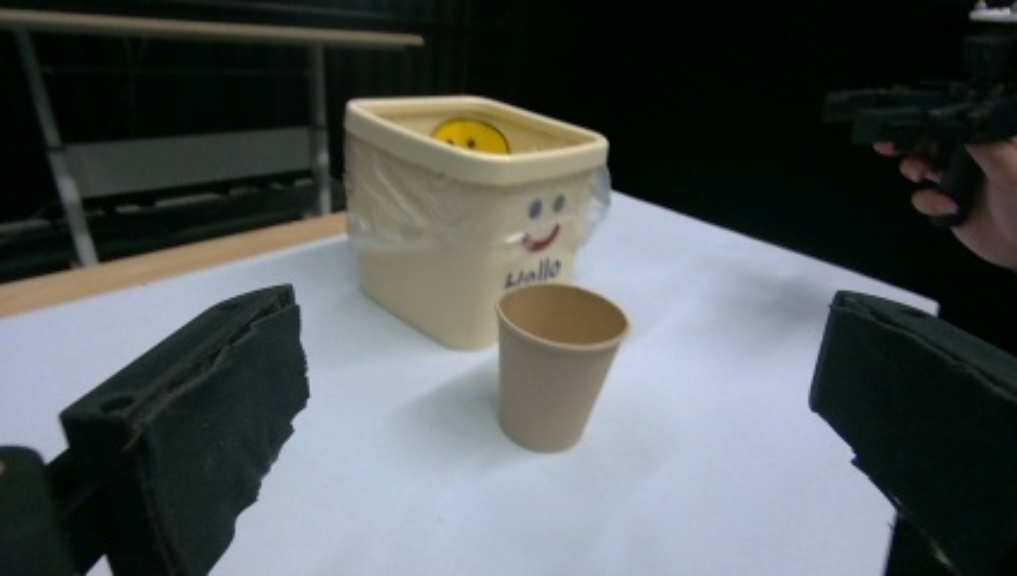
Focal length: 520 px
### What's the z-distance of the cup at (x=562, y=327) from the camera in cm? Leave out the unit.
33.2

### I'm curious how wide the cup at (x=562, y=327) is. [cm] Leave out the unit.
6.1

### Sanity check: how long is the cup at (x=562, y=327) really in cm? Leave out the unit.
9.9

